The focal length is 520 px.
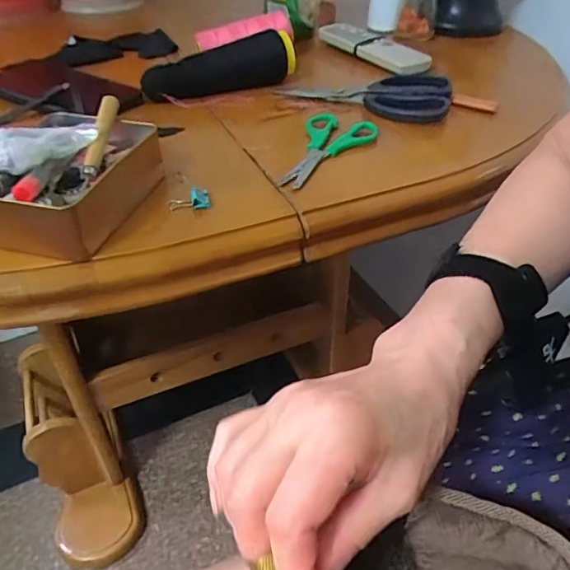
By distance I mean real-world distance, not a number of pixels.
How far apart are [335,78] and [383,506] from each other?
49.2 centimetres

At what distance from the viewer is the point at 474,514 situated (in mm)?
268

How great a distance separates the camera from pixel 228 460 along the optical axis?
9.45 inches

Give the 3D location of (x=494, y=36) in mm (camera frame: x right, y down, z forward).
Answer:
(292, -345, 722)

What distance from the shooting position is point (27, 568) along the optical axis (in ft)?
2.875

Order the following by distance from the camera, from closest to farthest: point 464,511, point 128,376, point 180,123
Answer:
point 464,511 < point 180,123 < point 128,376

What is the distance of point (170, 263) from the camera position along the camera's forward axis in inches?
13.56

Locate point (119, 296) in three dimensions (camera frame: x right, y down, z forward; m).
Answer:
(-0.110, 0.008, 0.344)

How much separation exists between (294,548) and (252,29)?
1.791 feet

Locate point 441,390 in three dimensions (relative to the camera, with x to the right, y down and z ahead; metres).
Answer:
(0.078, 0.052, 0.259)

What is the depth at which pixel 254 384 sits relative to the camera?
3.777ft

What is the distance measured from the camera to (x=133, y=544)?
912 millimetres

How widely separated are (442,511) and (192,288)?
0.685ft

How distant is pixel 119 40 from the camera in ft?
2.067

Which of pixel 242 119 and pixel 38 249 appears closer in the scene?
pixel 38 249

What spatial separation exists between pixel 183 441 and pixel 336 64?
78.5 cm

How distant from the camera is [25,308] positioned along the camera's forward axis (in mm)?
329

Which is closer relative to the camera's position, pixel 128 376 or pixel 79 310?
pixel 79 310

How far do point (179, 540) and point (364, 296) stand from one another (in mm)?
561

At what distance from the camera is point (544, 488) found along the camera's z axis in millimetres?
300

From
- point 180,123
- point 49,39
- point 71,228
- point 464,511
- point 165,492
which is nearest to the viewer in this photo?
point 464,511

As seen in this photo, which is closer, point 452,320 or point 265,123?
point 452,320

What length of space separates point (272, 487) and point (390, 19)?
27.01 inches
